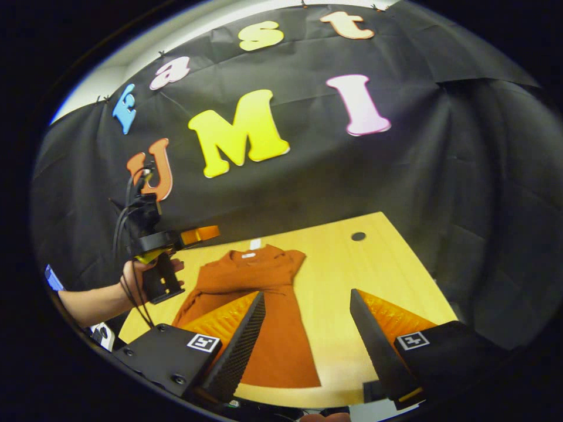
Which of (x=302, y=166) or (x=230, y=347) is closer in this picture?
(x=230, y=347)

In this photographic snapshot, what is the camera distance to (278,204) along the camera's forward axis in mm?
777

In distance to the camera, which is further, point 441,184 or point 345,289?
point 441,184

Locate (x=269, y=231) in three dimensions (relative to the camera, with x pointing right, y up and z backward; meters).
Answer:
(-0.055, -0.103, -0.847)

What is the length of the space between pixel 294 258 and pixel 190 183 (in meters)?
0.572

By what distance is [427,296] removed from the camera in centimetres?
30.0

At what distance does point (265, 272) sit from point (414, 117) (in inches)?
35.11

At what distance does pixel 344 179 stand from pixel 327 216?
0.644ft

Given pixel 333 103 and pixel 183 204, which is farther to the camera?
pixel 183 204

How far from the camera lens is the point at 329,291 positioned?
0.453 metres

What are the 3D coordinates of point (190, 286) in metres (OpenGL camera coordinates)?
(-0.374, -0.332, -0.638)

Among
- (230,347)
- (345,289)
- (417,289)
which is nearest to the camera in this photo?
(230,347)

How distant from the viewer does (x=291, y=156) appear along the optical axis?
68.2cm

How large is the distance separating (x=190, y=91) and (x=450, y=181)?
125.9 centimetres

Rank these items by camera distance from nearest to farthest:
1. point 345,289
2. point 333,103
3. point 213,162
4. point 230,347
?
point 230,347 < point 345,289 < point 333,103 < point 213,162

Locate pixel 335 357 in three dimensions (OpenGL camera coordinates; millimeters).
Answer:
(95, -338, -260)

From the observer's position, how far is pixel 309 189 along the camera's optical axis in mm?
733

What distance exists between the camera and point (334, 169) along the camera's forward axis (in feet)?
2.247

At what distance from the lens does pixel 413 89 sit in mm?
477

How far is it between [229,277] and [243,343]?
59.2cm

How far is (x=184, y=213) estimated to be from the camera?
0.826 m

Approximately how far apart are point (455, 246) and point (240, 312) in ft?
3.424

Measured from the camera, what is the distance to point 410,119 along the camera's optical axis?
1.787 ft
